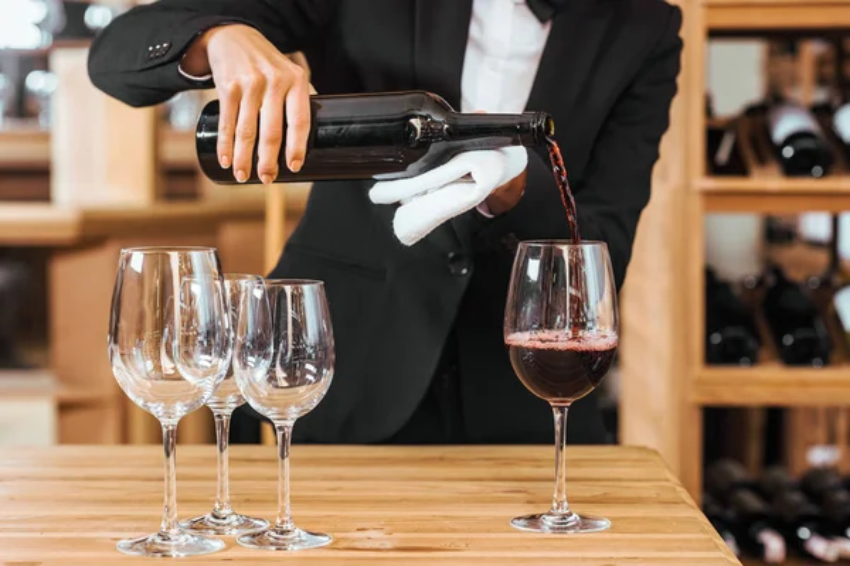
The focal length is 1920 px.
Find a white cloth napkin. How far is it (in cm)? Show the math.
Pixel: (446, 190)
Edges: (393, 220), (527, 153)
Span in pixels = √((527 − 393)² + (220 − 153)²) = 150 px
Physical span ≈ 11.8 cm
Distance = focal length × physical span / span in pixels = 1920 × 11.8 / 150 = 151.0 cm
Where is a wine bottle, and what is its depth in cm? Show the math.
Pixel: (383, 136)
Edges: (196, 147), (553, 125)
Span in pixels = √((553 − 196)² + (147 − 125)²) = 358 px
Physical span ≈ 29.4 cm
Distance = focal length × physical span / span in pixels = 1920 × 29.4 / 358 = 157.7 cm
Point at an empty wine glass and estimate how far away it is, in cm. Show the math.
Pixel: (169, 358)
Edges: (169, 248), (172, 553)
Span in pixels = √((172 − 169)² + (553 − 248)²) = 305 px
Physical span ≈ 21.7 cm
Distance = focal length × physical span / span in pixels = 1920 × 21.7 / 305 = 136.6 cm
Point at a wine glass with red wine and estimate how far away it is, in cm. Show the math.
Pixel: (561, 345)
Edges: (558, 532), (561, 241)
Span in pixels = √((561 − 558)² + (532 − 241)²) = 291 px
Physical span ≈ 22.0 cm
Distance = focal length × physical span / span in pixels = 1920 × 22.0 / 291 = 145.2 cm
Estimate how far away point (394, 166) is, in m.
1.606
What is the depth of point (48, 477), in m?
1.579
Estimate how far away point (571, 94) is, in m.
1.918
